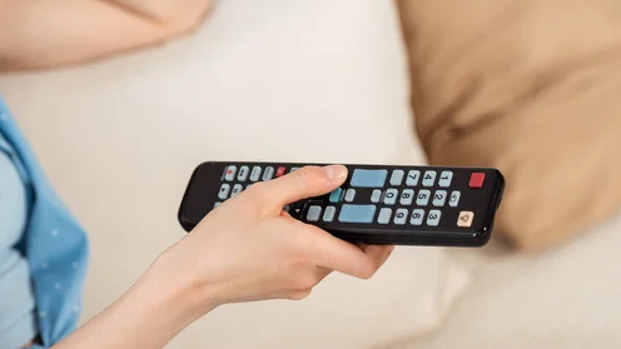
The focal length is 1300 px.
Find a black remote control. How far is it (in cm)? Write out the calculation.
Pixel: (368, 202)
Opposite edges: (185, 189), (496, 209)
Size in pixels = sqrt((496 - 185)^2 + (209 - 189)^2) = 312 px
Real size: about 21.3 cm
Depth = focal length * real size / size in pixels = 1300 * 21.3 / 312 = 88.8 cm
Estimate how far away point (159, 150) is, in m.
1.060
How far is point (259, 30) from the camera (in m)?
1.084
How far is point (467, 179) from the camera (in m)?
0.889
